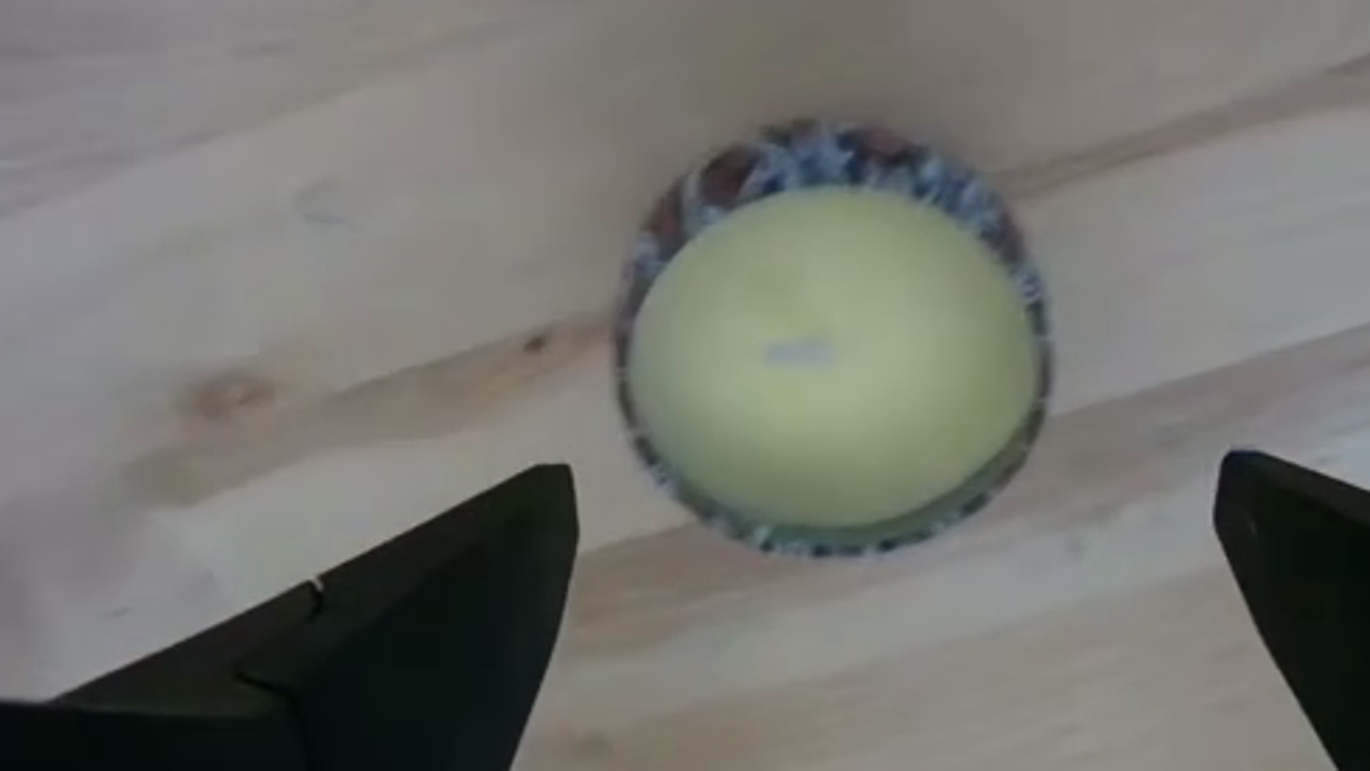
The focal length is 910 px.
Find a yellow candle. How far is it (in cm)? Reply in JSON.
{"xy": [834, 347], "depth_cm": 12.9}
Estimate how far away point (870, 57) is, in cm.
14.0
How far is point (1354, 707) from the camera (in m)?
0.084
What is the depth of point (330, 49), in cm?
14.0
